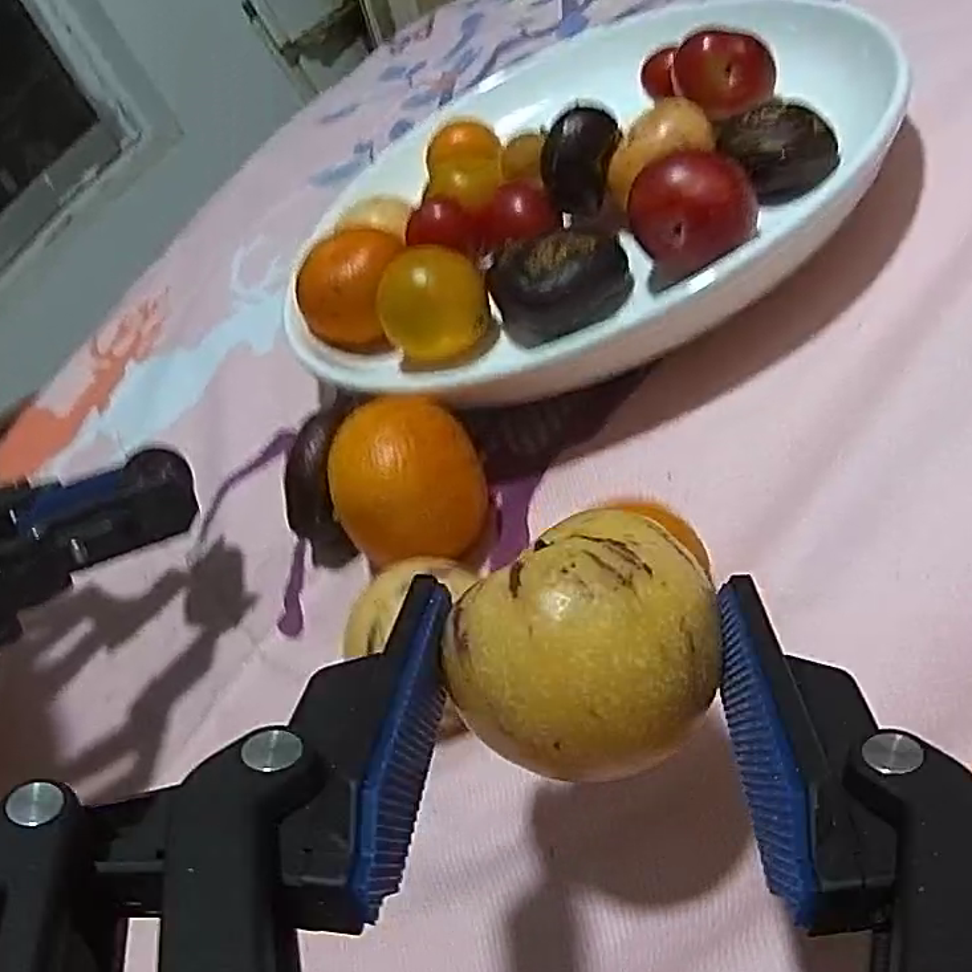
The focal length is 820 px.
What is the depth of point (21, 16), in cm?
113.3
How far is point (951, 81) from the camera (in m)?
0.29
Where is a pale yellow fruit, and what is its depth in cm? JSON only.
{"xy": [577, 658], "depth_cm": 10.4}
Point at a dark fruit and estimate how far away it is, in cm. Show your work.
Location: (562, 281)
Opposite edges: (499, 305), (626, 256)
Apparent size = √((626 − 499)² + (305 − 256)²) = 136 px
Actual size ≈ 4.3 cm
Distance from the camera = focal length × actual size ÷ apparent size = 820 × 4.3 ÷ 136 = 25.9 cm
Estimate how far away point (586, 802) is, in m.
0.15
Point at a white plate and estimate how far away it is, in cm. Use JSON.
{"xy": [842, 60], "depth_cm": 28.9}
